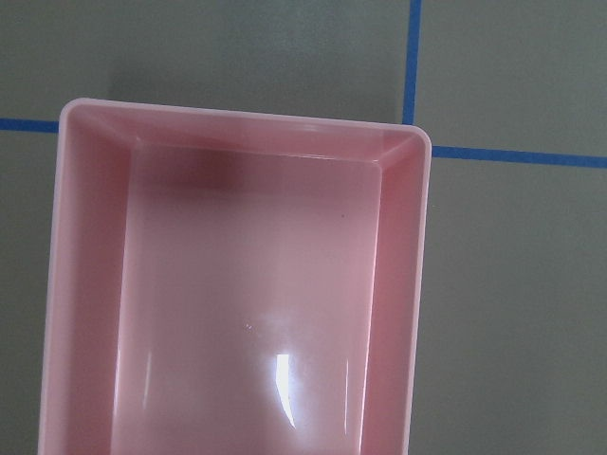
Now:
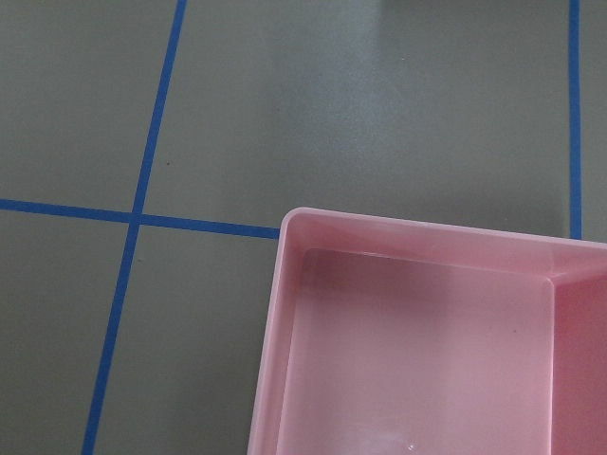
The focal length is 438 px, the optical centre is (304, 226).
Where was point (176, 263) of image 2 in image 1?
out of view
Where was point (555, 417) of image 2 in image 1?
[376, 291]
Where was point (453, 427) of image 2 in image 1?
[284, 306]
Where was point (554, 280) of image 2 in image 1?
[380, 164]
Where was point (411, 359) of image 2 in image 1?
[244, 248]
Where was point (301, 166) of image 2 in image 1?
[123, 54]
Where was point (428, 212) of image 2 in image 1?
[260, 101]
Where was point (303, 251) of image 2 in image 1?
[124, 147]
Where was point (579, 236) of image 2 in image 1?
[411, 119]
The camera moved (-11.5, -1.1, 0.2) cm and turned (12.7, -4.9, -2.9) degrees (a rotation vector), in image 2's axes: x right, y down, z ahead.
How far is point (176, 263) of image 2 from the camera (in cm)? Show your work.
Same point in image 1: out of view, so can't triangulate
Estimated depth ~ 40.5 cm
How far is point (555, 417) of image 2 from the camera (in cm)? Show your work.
Same point in image 1: (376, 291)
Lens distortion: small
With the camera's turn undone = (376, 291) rotated by (-12.7, 4.9, 2.9) degrees = (415, 403)
Shift in x = 415 - 555 = -140 px
Pixels from centre = 415 - 304 = 111 px
Depth = (focal length * move right - pixels from centre * move ahead) / shift = (438 * (-11.5) - 111 * 0.2) / (-140) = (-5037 - 22.2) / (-140) = -5059.2 / (-140) = 36.1 cm
